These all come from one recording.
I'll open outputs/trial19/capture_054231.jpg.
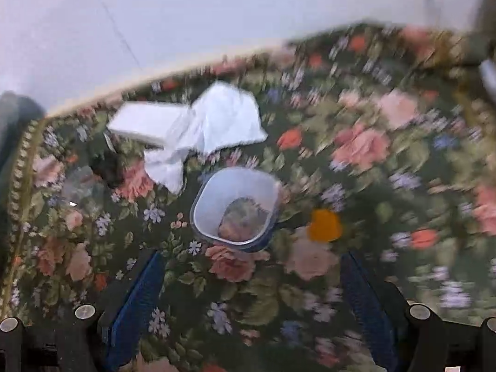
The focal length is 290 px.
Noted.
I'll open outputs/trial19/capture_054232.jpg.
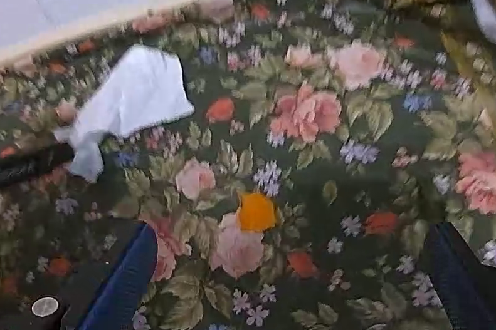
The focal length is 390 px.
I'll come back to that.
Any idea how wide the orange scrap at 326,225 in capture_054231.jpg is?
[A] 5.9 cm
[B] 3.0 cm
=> [B] 3.0 cm
